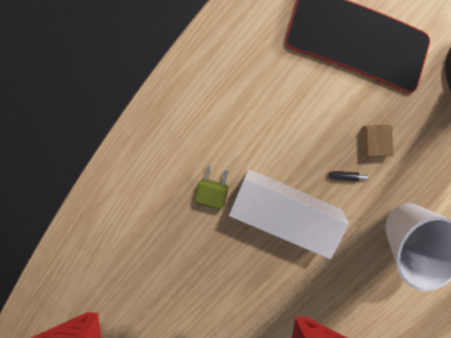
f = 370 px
axial distance tip to the cup seen at (x=425, y=246) = 20.4 centimeters
the block seen at (x=377, y=140) approach depth from the jaw tips = 22.1 centimeters
the plug seen at (x=211, y=191) horizontal side vs hand = right
fingertips to the block seen at (x=289, y=214) = 22.7 centimeters
measured fingertip distance to the phone seen at (x=358, y=39) = 32.7 centimeters
sideways alignment to the block seen at (x=377, y=140) = right by 17.8 centimeters
